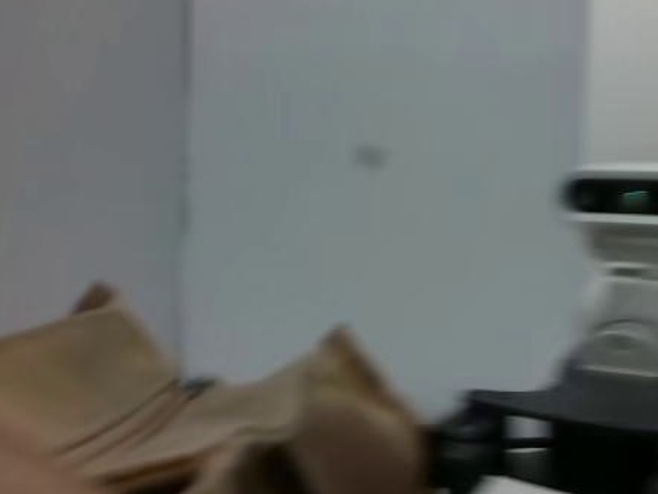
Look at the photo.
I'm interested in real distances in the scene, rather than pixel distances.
Going straight from pixel <470, 79> to pixel <421, 27> covers 6.7 cm.
Pixel <180, 239> lies at roughly 93.3 cm from the camera.
Measured from the camera, pixel <43, 98> is 70.4 cm away.
Measured from the camera, pixel <304, 341> is 91.5 cm away.
